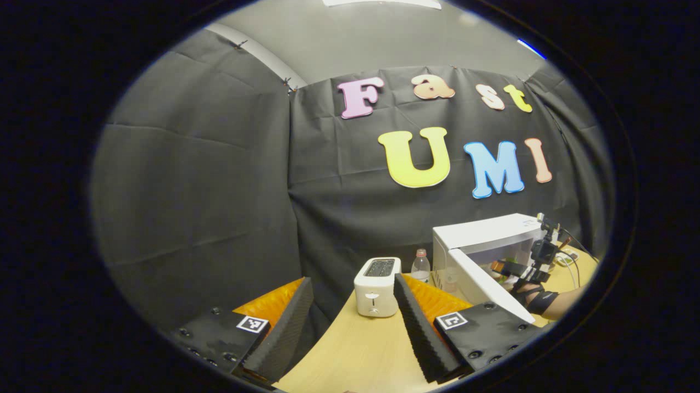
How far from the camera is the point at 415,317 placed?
7.3 centimetres

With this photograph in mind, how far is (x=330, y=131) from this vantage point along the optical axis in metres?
0.919

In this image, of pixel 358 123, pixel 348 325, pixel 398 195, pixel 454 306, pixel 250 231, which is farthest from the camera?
pixel 358 123

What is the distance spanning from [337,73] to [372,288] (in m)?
2.904

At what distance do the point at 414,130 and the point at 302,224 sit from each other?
80.4 cm

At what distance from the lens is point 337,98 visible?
950mm

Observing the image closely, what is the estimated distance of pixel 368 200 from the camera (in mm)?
816

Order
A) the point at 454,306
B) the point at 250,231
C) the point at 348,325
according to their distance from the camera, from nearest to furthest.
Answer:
the point at 454,306 → the point at 348,325 → the point at 250,231

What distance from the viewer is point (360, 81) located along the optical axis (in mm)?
925

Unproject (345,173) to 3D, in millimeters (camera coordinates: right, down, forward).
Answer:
(-24, -128, 858)

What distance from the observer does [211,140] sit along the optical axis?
0.494 m

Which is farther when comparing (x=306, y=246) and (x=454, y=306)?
(x=306, y=246)

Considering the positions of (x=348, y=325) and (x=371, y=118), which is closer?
(x=348, y=325)

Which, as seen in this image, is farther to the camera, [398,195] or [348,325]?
[398,195]

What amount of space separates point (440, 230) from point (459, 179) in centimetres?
32.1

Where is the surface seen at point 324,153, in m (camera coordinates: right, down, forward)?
(-0.135, -0.258, 0.903)

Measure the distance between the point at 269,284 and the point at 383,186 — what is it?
2.388ft

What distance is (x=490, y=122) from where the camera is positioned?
0.684 metres

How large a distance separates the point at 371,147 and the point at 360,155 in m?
0.072

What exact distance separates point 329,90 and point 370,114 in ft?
1.270

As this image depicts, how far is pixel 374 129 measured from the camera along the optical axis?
86.0cm

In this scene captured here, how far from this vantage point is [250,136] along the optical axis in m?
0.687

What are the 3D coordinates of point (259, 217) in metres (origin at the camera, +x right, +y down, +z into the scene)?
(-0.387, 0.101, 0.674)
